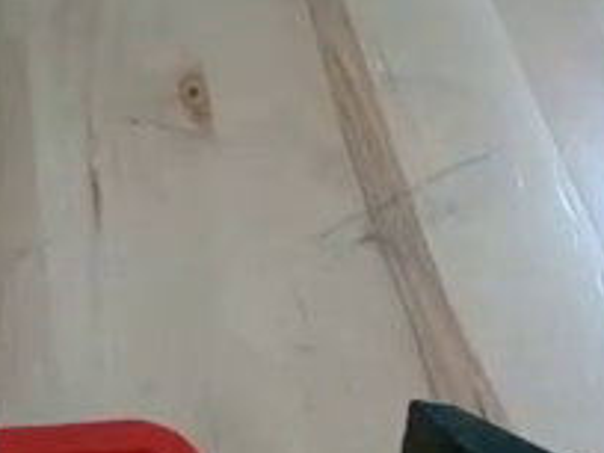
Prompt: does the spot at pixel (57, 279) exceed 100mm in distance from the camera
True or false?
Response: True

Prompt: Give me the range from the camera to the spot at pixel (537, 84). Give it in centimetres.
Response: 27.6cm

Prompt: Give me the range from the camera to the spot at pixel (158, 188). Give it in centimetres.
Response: 22.2cm

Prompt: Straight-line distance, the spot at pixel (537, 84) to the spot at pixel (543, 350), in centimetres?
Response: 8.4cm

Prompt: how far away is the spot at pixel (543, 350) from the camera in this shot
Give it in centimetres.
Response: 22.4cm

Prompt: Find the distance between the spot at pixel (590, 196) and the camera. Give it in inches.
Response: 10.1in

